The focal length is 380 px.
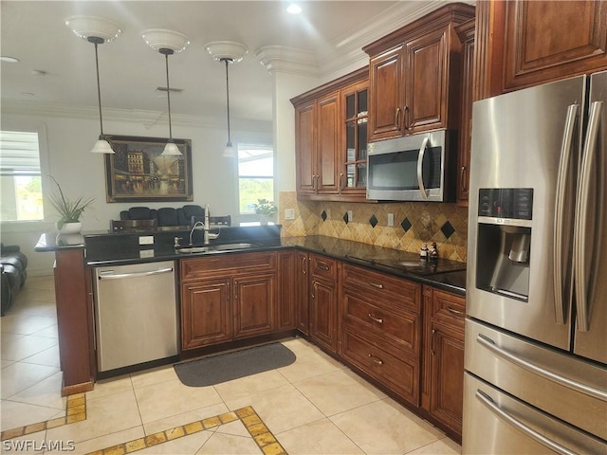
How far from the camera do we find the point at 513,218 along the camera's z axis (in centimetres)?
157

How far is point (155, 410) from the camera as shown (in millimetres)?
2523

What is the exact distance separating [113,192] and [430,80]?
6151mm

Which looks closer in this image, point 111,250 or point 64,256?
point 64,256

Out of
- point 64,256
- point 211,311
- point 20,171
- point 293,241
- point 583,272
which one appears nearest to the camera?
point 583,272

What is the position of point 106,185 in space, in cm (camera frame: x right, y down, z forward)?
(-352, -76, 688)

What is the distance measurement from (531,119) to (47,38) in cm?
404

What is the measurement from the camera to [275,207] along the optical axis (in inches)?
164

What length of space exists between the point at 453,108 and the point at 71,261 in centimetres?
276

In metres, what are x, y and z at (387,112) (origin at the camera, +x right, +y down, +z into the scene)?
(0.62, -0.85, 2.82)

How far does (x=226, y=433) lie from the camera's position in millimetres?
2275

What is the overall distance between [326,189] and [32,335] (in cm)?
328

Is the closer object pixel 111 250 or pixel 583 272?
pixel 583 272

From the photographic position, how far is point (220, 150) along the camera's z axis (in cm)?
792

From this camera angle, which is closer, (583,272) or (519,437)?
(583,272)

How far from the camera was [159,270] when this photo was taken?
3031 millimetres

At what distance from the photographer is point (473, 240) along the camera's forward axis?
5.80ft

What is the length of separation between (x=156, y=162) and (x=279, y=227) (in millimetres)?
4179

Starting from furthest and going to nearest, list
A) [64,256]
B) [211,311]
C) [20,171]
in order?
[20,171]
[211,311]
[64,256]

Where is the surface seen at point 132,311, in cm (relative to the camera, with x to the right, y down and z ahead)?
(-132, 65, 296)

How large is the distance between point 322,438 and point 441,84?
2238 mm

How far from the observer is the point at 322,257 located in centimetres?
324

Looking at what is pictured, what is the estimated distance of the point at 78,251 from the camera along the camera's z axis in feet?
8.95
